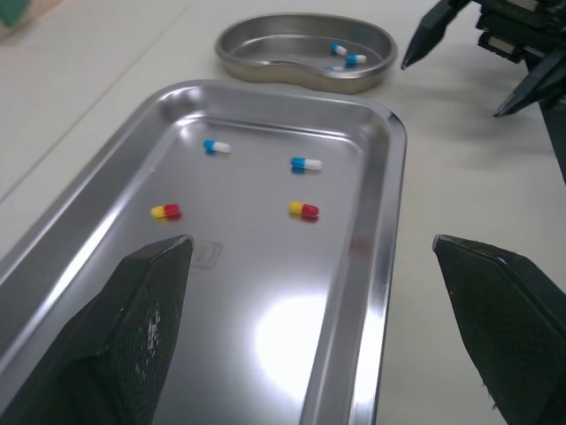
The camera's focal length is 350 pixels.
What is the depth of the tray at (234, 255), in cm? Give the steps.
Real size ≈ 21.5 cm
Edges: (23, 239), (391, 268)
Apparent size = √((391 - 23)² + (268 - 239)²) = 369 px
Distance = focal length · real size / apparent size = 350 · 21.5 / 369 = 20.4 cm
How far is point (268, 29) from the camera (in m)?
0.39
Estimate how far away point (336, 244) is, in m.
0.22
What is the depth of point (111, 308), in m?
0.06
